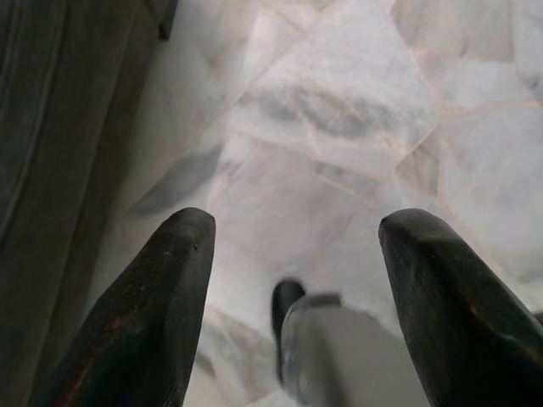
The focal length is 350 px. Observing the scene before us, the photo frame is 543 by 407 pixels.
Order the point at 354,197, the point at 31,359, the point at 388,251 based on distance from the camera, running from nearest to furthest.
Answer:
the point at 388,251 < the point at 31,359 < the point at 354,197

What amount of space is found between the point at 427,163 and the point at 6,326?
0.692 metres

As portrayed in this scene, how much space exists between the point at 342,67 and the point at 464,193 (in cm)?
35.0

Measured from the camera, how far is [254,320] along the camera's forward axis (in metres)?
0.648

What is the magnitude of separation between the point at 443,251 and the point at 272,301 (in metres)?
0.604

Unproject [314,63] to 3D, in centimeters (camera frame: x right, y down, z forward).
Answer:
(7.9, -28.3, 70.2)

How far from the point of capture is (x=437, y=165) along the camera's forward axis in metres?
0.682

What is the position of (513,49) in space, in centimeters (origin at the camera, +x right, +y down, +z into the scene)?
(49.2, -31.5, 71.4)

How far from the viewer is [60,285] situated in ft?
1.397

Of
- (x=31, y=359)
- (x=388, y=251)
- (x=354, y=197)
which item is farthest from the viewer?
(x=354, y=197)

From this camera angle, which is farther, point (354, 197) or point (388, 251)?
point (354, 197)

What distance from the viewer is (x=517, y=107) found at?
0.701 metres

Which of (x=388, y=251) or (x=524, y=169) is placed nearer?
(x=388, y=251)

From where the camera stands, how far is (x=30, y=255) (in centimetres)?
35.6

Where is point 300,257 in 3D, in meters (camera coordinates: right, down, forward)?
(0.048, 0.105, 0.659)

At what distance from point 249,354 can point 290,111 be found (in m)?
0.474

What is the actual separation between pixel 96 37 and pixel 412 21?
24.27 inches

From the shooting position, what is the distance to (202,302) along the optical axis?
3.41 inches

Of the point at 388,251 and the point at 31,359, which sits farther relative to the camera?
the point at 31,359

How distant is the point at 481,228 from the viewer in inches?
26.51

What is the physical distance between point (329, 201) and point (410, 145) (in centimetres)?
19.7

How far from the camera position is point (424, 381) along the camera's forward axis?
0.076 metres

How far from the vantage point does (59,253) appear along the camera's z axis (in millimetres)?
409
